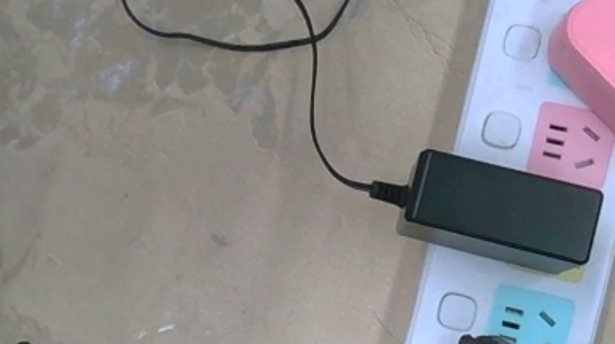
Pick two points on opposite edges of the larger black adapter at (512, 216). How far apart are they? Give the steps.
Physical span ~ 7.2 cm
Edge pixels: (404, 190), (593, 237)
Span in the image = sqrt((593 - 404)**2 + (237 - 190)**2) = 195 px
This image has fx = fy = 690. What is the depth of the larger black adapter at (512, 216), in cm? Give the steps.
Depth = focal length * physical span / span in the image = 690 * 7.2 / 195 = 25.5 cm
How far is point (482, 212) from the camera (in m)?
0.27
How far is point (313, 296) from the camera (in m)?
0.35
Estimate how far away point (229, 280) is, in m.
0.36
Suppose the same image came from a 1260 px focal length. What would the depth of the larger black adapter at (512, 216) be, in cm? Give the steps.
Depth = focal length * physical span / span in the image = 1260 * 7.2 / 195 = 46.5 cm
